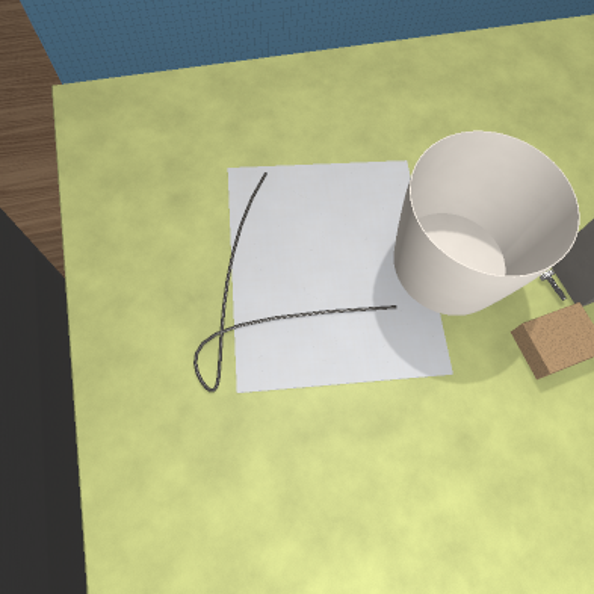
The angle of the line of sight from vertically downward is 22 deg.
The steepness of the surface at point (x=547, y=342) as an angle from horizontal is 0 deg.
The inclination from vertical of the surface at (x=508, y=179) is 6 deg.
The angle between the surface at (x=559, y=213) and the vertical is 4 deg.
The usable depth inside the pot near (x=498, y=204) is 6.0 inches.
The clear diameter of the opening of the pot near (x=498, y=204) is 7.2 inches.
